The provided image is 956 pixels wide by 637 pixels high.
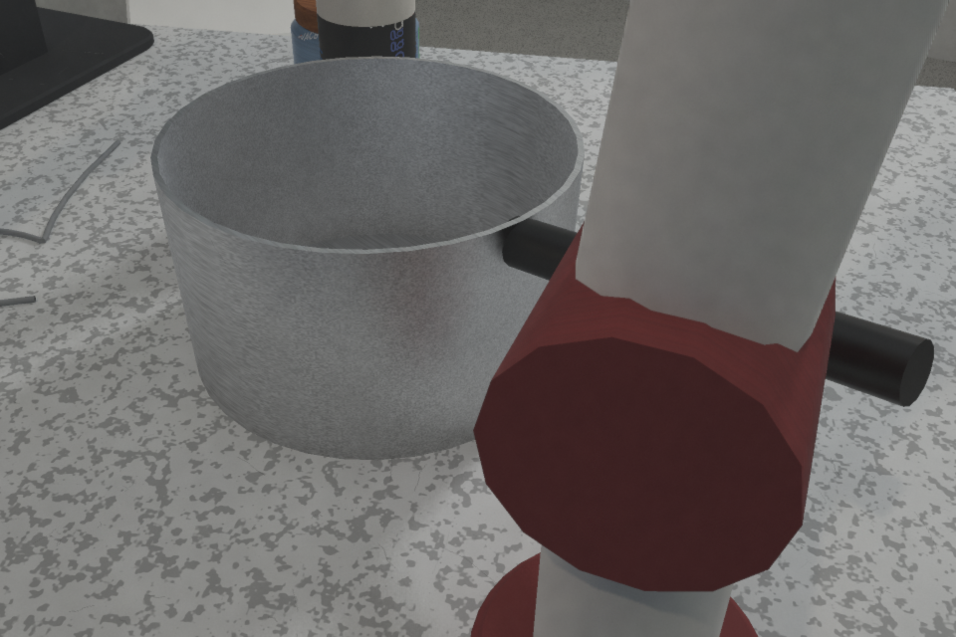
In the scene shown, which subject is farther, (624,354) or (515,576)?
(515,576)

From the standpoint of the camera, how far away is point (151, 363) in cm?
50.5

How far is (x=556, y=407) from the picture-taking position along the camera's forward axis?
0.737 feet

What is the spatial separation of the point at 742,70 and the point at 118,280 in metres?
0.46

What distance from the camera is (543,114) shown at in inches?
19.93

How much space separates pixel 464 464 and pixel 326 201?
20.6cm

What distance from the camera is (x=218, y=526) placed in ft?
1.38

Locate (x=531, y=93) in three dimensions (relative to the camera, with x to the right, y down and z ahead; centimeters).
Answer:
(2.8, -11.7, 50.9)

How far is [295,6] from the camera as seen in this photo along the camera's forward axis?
2.159 ft

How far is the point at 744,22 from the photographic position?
0.17 metres

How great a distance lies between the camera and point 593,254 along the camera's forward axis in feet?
0.74

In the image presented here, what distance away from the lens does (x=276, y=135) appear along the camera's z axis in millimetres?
542

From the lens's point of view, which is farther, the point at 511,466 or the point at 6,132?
the point at 6,132

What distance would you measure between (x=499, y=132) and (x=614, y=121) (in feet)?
1.10

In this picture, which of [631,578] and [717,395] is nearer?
[717,395]

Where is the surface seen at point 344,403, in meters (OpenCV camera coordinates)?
(-0.059, 0.037, 0.431)

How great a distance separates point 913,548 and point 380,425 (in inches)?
9.24

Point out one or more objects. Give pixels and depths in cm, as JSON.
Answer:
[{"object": "pot", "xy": [389, 312], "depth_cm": 40.1}]
